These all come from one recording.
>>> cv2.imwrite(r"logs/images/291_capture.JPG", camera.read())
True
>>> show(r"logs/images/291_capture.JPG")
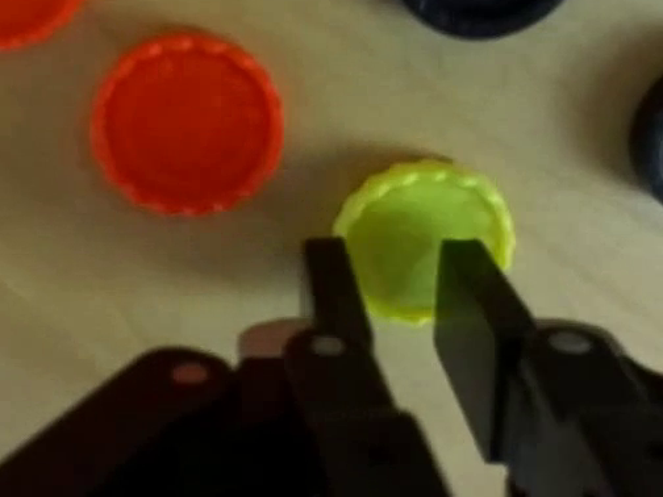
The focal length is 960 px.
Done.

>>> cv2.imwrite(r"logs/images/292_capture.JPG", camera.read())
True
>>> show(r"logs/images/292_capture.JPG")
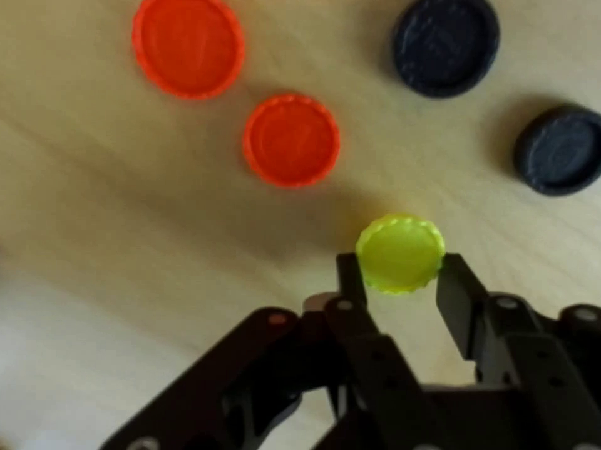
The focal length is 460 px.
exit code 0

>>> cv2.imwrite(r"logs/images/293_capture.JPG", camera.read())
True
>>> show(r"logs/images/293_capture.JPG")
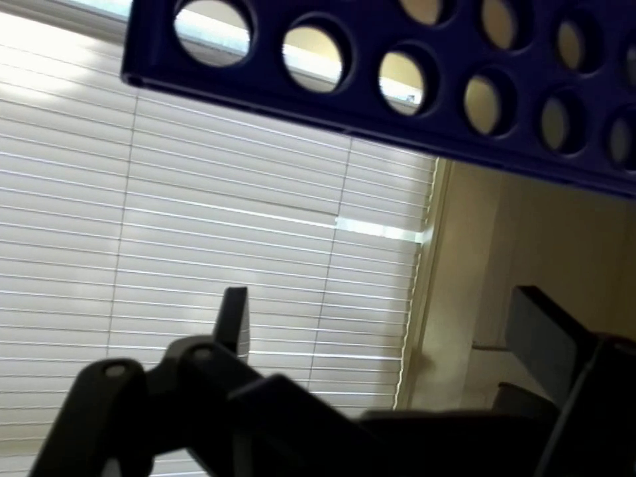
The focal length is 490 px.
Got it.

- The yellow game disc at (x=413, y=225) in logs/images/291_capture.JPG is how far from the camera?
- about 6.8 inches
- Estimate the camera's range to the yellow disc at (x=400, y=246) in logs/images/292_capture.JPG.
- about 6.1 inches
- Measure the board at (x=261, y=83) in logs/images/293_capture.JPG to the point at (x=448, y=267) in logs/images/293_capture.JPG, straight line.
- about 29.7 inches
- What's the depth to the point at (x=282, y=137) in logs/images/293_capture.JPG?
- about 29.2 inches
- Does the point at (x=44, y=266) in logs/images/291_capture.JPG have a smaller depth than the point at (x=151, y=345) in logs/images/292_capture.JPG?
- yep
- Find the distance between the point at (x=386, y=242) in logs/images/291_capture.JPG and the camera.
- about 6.8 inches
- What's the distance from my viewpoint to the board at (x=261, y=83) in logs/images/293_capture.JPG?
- about 6.4 inches
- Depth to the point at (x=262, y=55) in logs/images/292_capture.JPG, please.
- about 5.6 inches
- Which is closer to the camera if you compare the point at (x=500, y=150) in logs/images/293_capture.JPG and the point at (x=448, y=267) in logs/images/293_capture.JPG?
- the point at (x=500, y=150) in logs/images/293_capture.JPG
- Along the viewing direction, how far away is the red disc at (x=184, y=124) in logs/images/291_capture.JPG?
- about 6.2 inches
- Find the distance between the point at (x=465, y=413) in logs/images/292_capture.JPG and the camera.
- about 3.5 inches
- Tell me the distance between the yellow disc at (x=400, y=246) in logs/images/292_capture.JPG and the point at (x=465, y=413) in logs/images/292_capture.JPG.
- about 2.9 inches
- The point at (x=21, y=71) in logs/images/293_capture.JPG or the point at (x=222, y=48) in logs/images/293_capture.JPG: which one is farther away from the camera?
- the point at (x=222, y=48) in logs/images/293_capture.JPG
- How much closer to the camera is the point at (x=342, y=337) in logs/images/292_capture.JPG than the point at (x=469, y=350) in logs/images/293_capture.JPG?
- 31.6 inches
